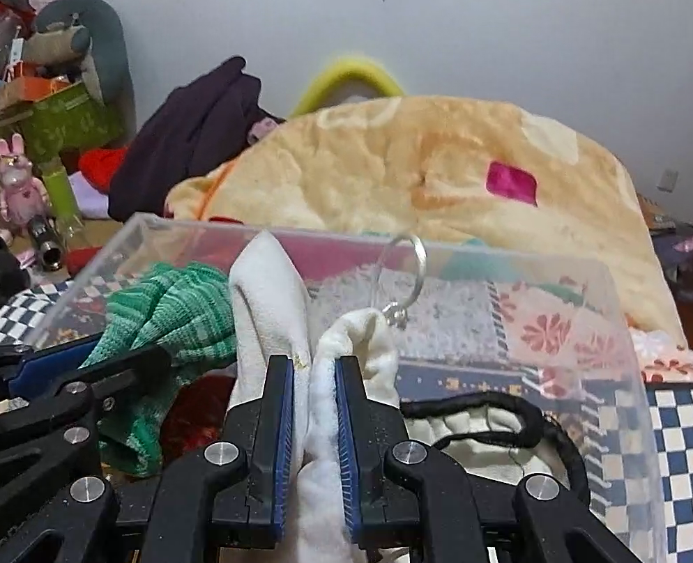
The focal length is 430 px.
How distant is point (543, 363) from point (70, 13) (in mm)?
1837

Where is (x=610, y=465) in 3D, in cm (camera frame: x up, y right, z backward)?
(-9.4, 13.8, -17.7)

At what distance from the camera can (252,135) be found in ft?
2.706

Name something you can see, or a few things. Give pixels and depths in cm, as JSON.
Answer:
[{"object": "white cloth pouch", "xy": [271, 286], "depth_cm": 13.5}, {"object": "green cloth", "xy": [166, 306], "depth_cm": 15.9}, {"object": "black drawstring", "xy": [487, 425], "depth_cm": 17.7}, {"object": "box", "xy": [620, 336], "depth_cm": 15.0}]

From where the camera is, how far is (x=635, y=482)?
11.0cm

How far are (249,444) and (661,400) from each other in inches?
9.48

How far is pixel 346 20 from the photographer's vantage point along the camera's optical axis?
4.055 ft

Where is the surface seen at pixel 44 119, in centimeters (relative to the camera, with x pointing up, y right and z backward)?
(54.4, -100.5, -111.3)

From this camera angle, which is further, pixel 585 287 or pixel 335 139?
pixel 335 139

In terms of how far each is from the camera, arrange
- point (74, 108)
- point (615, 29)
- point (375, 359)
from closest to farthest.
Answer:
point (375, 359) < point (615, 29) < point (74, 108)

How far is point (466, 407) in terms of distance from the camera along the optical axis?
18.1cm

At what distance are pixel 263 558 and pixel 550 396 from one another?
0.179 metres

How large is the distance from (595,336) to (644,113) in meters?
1.557

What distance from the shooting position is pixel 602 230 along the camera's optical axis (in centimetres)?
56.2

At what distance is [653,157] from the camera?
130.2 centimetres

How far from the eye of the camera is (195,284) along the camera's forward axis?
172mm

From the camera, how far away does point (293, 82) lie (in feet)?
4.610

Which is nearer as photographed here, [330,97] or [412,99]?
[412,99]
